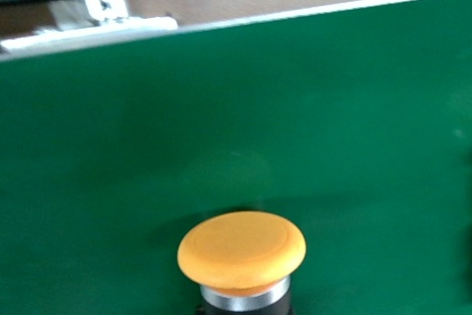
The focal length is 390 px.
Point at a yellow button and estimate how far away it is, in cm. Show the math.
Pixel: (241, 251)
Edge pixels: (177, 253), (304, 253)
Apparent size = 304 − 177 = 127 px
Real size ≈ 4.1 cm
Depth = focal length × real size ÷ apparent size = 390 × 4.1 ÷ 127 = 12.6 cm
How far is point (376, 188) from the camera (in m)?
0.14
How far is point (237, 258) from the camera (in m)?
0.12
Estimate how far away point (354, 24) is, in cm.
11.8
